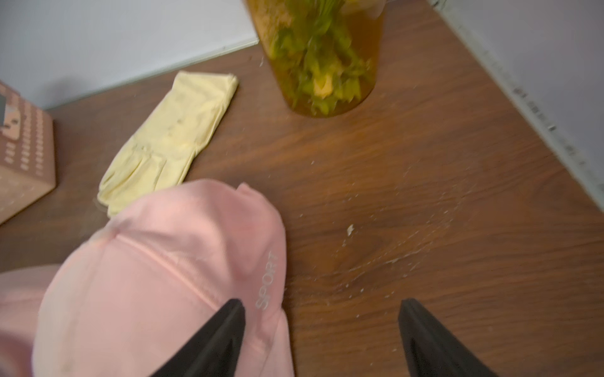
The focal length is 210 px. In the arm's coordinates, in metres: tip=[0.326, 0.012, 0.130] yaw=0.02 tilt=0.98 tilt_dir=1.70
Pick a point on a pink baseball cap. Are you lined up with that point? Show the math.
Pink baseball cap: at (189, 250)
Going straight down, the gripper lands at: (333, 313)
Error right in the picture ~ -0.089 m
Error up in the picture ~ 0.033 m
Picture right, in the arm's axes = (cos(yaw), sin(yaw)) = (cos(0.02), sin(0.02)) = (1.000, 0.020)
Picture up, in the arm's axes = (-sin(yaw), cos(yaw)) = (-0.020, 1.000)
Move = error right * picture right + error up * picture up = -0.089 * (1.000, 0.020) + 0.033 * (-0.020, 1.000) = (-0.090, 0.031) m
New position = tip + move = (0.326, 0.012) + (-0.090, 0.031) = (0.236, 0.043) m
Length of the move = sqrt((-0.090)**2 + 0.031**2) = 0.095 m
Lined up (within 0.02 m)? 0.095 >= 0.02, so no
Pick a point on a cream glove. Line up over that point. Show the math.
Cream glove: at (149, 165)
Going straight down, the gripper lands at: (333, 313)
Error right in the picture ~ -0.250 m
Error up in the picture ~ 0.168 m
Picture right, in the arm's axes = (cos(yaw), sin(yaw)) = (cos(0.02), sin(0.02)) = (1.000, 0.020)
Picture up, in the arm's axes = (-sin(yaw), cos(yaw)) = (-0.020, 1.000)
Move = error right * picture right + error up * picture up = -0.250 * (1.000, 0.020) + 0.168 * (-0.020, 1.000) = (-0.253, 0.163) m
New position = tip + move = (0.326, 0.012) + (-0.253, 0.163) = (0.073, 0.175) m
Length of the move = sqrt((-0.253)**2 + 0.163**2) = 0.301 m
Lined up before the move (within 0.02 m)? 0.301 >= 0.02, so no
